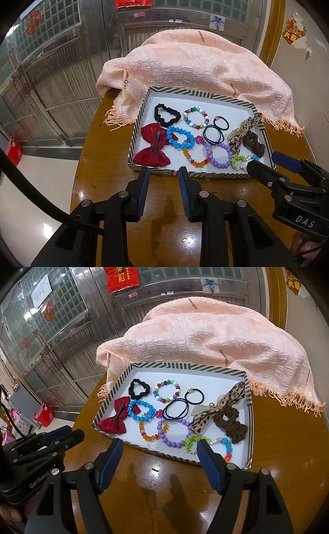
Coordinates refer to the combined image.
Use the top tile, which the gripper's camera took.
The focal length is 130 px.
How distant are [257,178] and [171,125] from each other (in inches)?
8.87

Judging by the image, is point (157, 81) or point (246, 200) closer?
point (246, 200)

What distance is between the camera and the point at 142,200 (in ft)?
0.266

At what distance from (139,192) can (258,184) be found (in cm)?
28.0

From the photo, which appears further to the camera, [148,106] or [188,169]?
[148,106]

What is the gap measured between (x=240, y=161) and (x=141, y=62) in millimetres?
353

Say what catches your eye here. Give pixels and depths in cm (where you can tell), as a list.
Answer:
- bare table (107, 179): 22.7 cm
- green bracelet (238, 161)
- orange bracelet (194, 163)

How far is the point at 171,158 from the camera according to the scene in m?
0.254

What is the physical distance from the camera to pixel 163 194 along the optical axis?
0.706 feet

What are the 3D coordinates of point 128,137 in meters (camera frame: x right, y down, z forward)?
(-0.085, -0.002, 0.286)

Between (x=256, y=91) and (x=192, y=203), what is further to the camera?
(x=256, y=91)

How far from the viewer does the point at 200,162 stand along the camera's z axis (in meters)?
0.248

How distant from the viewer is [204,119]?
0.314 m

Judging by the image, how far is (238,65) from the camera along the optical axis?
0.333 m

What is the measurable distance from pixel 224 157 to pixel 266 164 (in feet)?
0.422

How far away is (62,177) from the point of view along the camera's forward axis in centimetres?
95.7

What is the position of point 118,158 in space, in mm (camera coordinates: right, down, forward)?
(-100, 44, 255)

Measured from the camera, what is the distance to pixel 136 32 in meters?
0.422
